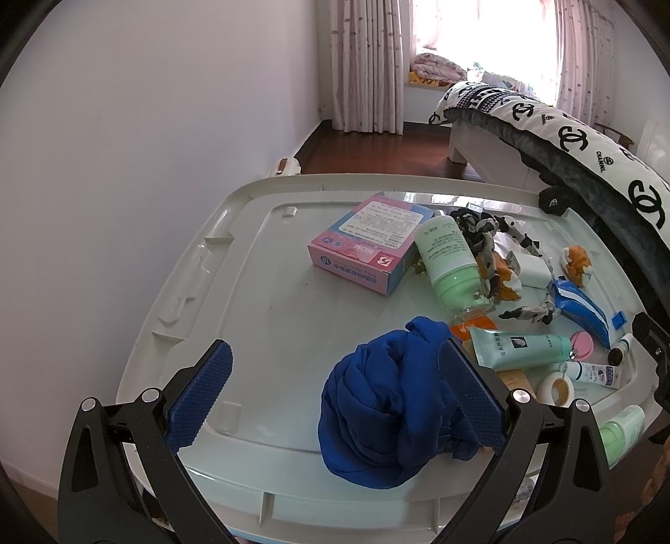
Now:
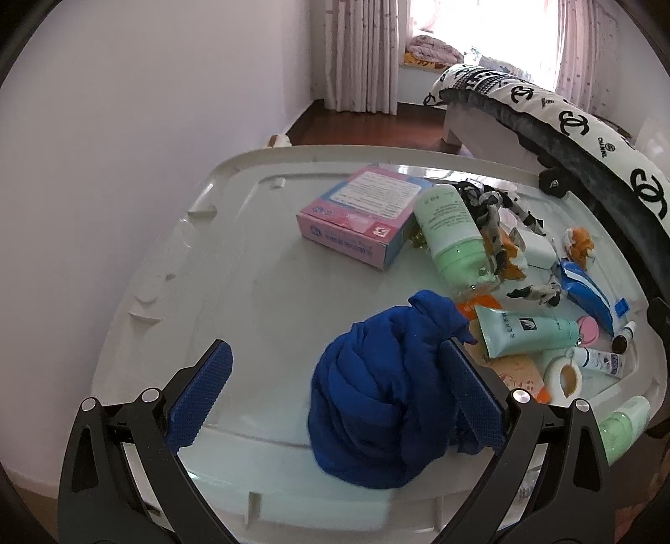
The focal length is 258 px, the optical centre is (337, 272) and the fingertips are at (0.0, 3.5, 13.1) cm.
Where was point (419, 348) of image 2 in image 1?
[411, 365]
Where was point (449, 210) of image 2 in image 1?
[447, 240]
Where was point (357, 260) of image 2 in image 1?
[363, 287]
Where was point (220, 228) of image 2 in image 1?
[236, 255]
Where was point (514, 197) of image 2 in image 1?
[510, 221]
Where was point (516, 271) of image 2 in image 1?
[511, 293]
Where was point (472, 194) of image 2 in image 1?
[470, 221]
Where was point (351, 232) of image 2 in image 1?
[358, 262]
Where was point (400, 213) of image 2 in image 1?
[402, 242]
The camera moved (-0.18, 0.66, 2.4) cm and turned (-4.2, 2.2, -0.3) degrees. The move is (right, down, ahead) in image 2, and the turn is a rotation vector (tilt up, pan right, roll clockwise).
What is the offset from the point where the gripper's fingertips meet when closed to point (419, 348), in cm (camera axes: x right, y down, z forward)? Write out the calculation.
Match in image 1: (411, 365)
Lens distortion: too large to triangulate
Depth by eye ≈ 10.6 cm
Right of the camera ≈ 3.6 cm
Down from the camera ≈ 3.4 cm
From the fingertips = (right, down, depth) - fingertips = (3.6, 3.4, 10.6) - (0.0, 3.5, 13.1) = (3.6, -0.1, -2.5) cm
Between the fingers? maybe
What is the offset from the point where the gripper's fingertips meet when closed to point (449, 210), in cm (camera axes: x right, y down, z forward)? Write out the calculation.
Match in image 1: (447, 240)
Lens distortion: too large to triangulate
Depth by eye ≈ 19.5 cm
Right of the camera ≈ 9.3 cm
Down from the camera ≈ -5.1 cm
From the fingertips = (right, down, depth) - fingertips = (9.3, -5.1, 19.5) - (0.0, 3.5, 13.1) = (9.3, -8.6, 6.4) cm
Between the fingers? no
